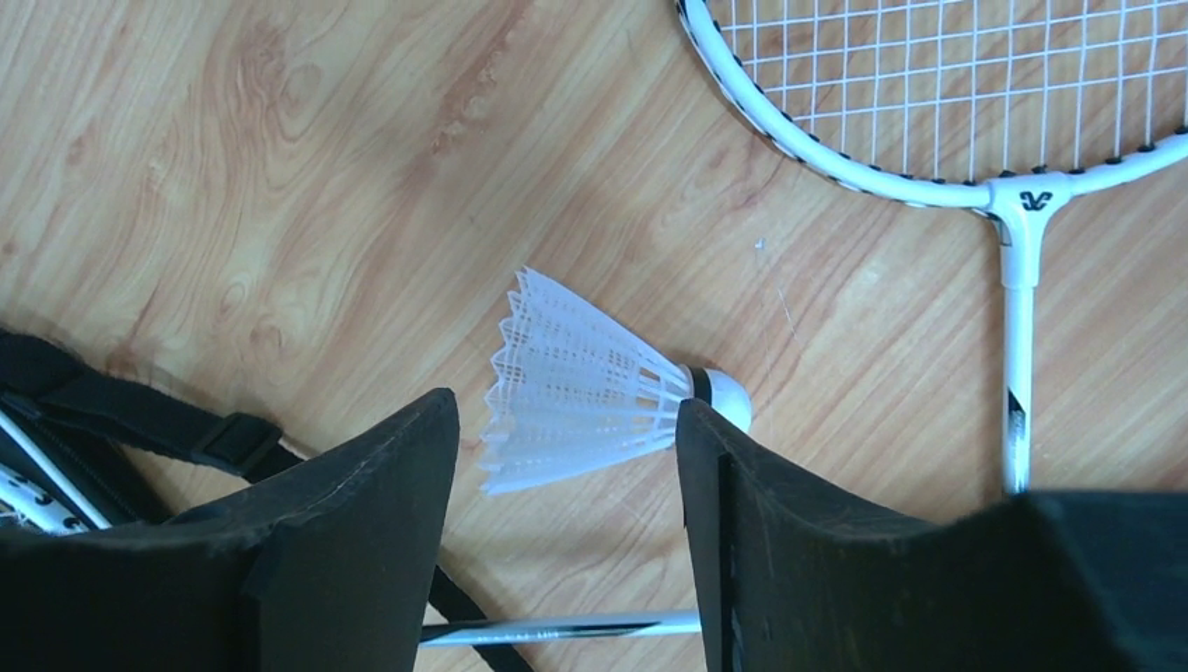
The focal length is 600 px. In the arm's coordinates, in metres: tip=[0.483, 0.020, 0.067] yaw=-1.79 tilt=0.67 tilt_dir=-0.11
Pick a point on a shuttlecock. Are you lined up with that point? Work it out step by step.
Shuttlecock: at (589, 385)
Spot straight below the gripper: (571, 387)
Offset right in the image ≈ 0.004 m
Offset up in the image ≈ 0.000 m
Image right, in the arm's axes = (cos(yaw), sin(yaw)) = (cos(-1.79), sin(-1.79)) = (-0.217, -0.976)
Image up, in the arm's axes = (-sin(yaw), cos(yaw)) = (0.976, -0.217)
Move = offset right × image right + offset up × image up = 0.004 × (-0.217, -0.976) + 0.000 × (0.976, -0.217) = (-0.001, -0.004) m
Target = tip + move = (0.483, 0.020) + (-0.001, -0.004) = (0.482, 0.016) m
Length of the move = √((-0.001)² + (-0.004)²) = 0.004 m
Lined up (within 0.02 m)? 0.004 < 0.02, so yes
